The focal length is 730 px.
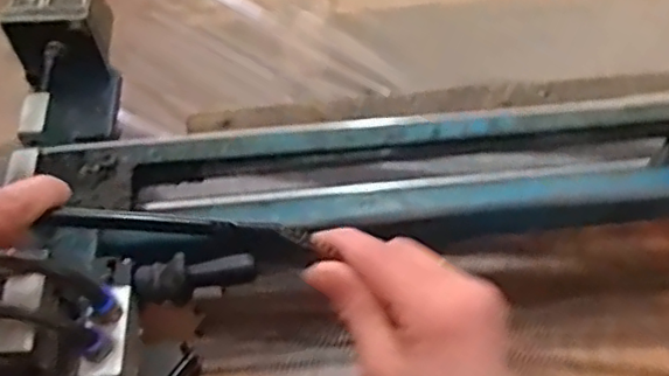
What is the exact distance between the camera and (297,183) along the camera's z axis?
0.527m

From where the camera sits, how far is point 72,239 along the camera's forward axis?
18.11 inches

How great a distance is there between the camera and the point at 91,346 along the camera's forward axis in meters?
0.380

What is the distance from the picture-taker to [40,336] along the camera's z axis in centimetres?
37.0

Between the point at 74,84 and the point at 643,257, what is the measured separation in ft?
1.407

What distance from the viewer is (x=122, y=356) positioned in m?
0.397

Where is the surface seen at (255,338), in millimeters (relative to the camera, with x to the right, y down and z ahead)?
(-55, 106, 529)

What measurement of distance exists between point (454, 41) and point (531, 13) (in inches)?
2.84

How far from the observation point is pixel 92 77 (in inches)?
20.20

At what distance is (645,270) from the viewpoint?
0.541 meters

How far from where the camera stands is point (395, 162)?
52.5cm

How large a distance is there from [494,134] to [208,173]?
205 millimetres

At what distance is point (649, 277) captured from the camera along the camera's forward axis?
539 millimetres

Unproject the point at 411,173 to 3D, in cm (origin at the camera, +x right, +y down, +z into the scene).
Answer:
(5.7, -1.1, 52.6)

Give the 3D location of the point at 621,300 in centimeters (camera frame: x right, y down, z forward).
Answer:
(21.4, 8.3, 53.3)

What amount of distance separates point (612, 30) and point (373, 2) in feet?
0.737
